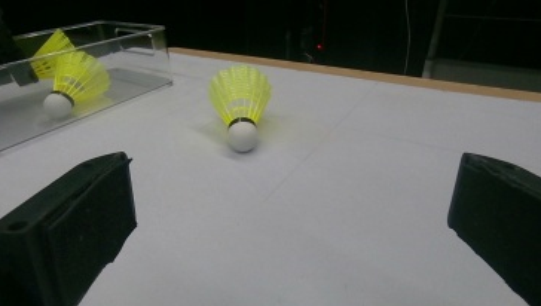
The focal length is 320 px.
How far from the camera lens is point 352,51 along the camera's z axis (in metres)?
1.66

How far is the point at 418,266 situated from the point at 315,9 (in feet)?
5.52

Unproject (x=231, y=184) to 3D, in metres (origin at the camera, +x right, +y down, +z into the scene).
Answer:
(-0.030, 0.024, 0.248)

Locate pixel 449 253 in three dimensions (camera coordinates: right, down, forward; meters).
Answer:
(0.104, 0.058, 0.188)

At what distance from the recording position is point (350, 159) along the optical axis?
275 mm

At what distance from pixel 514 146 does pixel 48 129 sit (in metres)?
0.46

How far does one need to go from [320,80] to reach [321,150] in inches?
7.14

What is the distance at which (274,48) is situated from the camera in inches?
64.09

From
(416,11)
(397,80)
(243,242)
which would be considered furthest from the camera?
(416,11)

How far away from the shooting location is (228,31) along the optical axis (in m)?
1.48

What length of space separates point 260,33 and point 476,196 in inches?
61.89

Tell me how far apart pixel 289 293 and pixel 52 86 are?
309mm

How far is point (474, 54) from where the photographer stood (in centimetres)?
141.0

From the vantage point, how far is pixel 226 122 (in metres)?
0.30

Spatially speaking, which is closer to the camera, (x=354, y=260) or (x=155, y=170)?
(x=354, y=260)

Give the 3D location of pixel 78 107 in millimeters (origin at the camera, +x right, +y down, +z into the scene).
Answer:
(-213, -50, 352)

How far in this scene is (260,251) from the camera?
19.2 centimetres

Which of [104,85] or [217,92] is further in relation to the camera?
[104,85]

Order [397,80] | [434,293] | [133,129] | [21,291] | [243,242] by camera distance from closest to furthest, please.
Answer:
[21,291], [434,293], [243,242], [133,129], [397,80]

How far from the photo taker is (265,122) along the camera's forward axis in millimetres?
340

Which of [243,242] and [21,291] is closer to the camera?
[21,291]

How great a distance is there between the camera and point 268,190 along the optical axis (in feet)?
0.79

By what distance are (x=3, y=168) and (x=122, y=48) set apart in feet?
0.58
